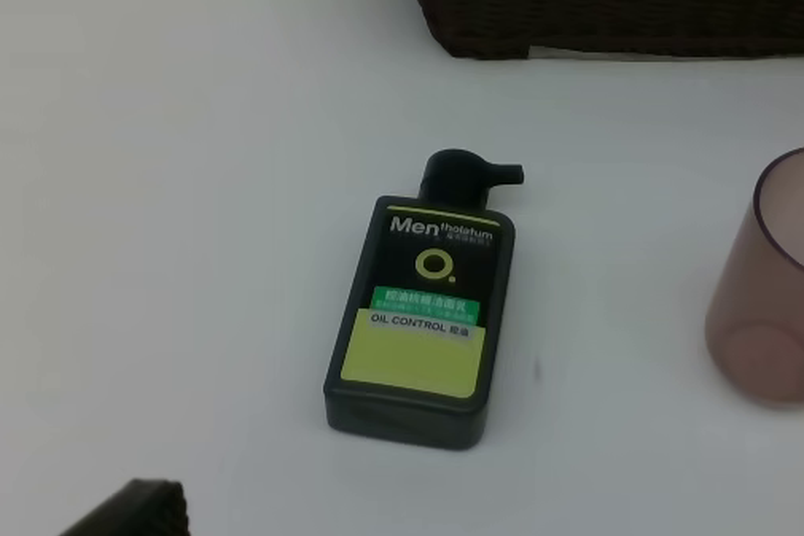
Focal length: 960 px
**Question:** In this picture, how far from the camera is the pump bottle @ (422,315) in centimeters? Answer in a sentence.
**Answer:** From the lens, the pump bottle @ (422,315) is about 38.6 centimetres away.

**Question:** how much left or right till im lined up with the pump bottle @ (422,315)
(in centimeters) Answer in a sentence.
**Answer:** Centering the tool tip on the pump bottle @ (422,315) calls for a sideways translation of 2.3 centimetres to the left.

